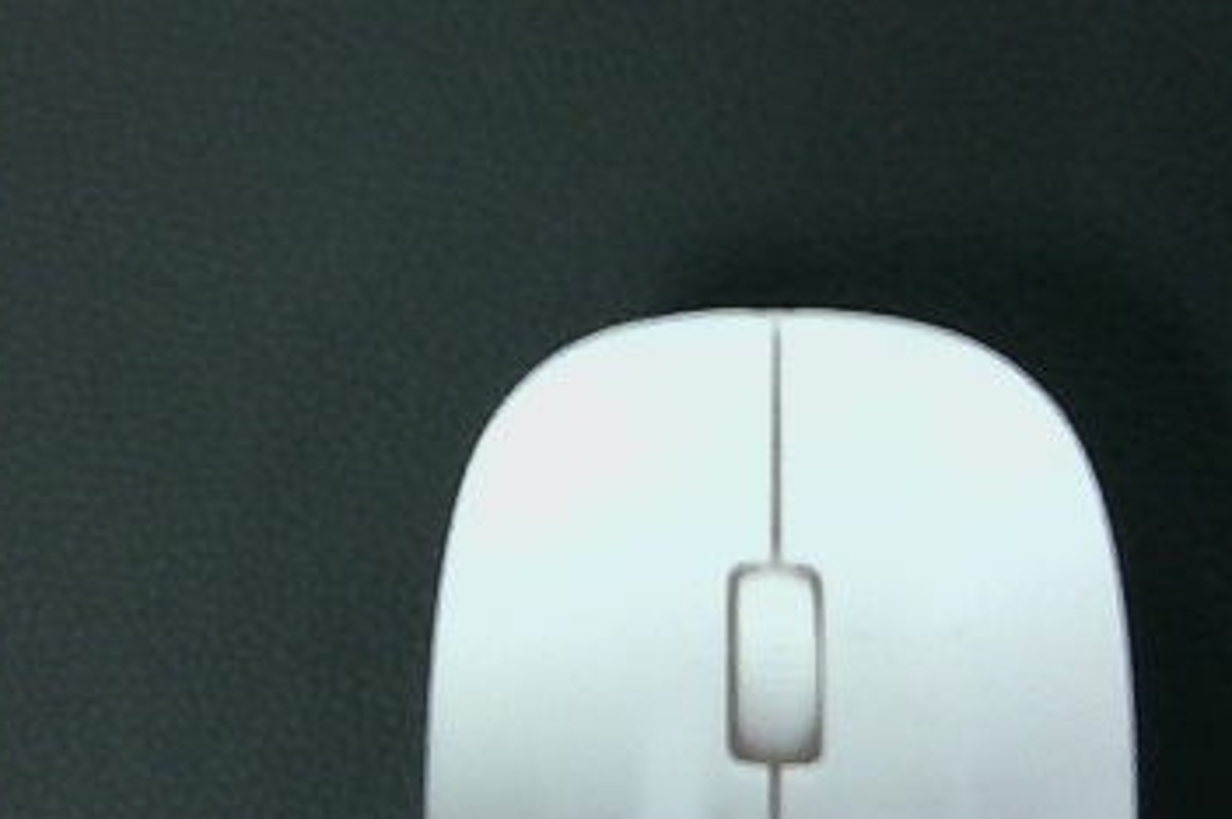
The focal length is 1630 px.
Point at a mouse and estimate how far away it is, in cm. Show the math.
Position in the image: (785, 799)
Edges: (428, 738), (1132, 738)
Size in pixels = 1132 - 428 = 704 px
True size ≈ 5.9 cm
Distance = focal length * true size / size in pixels = 1630 * 5.9 / 704 = 13.7 cm
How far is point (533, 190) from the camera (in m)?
0.161
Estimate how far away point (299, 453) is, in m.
0.164
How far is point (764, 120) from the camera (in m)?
0.158
